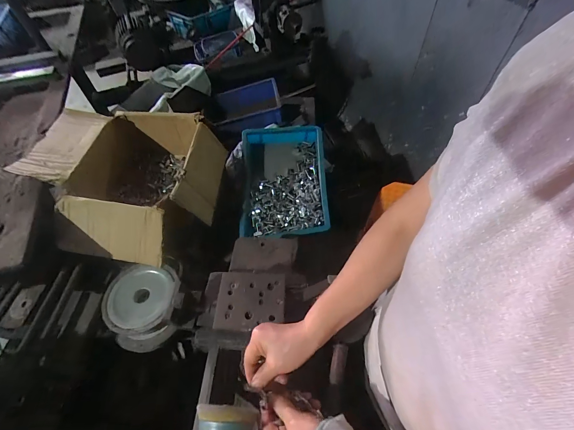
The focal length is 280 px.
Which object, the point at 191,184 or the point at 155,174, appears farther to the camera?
the point at 155,174

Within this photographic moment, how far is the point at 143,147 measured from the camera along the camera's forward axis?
89.2 cm

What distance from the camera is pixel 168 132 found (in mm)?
872

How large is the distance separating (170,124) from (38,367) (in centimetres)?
67.3

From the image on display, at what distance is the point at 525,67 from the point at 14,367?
928mm

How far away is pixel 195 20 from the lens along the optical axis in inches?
61.99

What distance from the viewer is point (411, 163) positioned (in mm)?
1538

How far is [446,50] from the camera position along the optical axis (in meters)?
1.03

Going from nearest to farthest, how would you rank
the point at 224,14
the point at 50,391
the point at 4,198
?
the point at 50,391 → the point at 4,198 → the point at 224,14

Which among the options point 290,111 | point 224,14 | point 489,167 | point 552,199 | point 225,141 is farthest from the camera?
point 224,14

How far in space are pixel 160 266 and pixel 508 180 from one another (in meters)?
0.66

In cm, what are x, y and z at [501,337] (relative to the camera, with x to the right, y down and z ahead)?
(13.0, 7.4, 17.3)

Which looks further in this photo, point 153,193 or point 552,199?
point 153,193

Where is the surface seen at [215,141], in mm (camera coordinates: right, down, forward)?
(-220, -225, 876)

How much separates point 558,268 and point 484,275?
0.125 feet

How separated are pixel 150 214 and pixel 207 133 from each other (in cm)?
33.0

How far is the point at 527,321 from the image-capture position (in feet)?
0.54

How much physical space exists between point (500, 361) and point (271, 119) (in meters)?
1.03

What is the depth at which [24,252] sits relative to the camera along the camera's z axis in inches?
23.94

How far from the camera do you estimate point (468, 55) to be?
105.4cm

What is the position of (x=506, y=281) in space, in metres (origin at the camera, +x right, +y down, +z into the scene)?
(0.139, 0.042, 0.180)

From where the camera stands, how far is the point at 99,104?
143.1 cm

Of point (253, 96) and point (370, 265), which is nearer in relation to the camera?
point (370, 265)
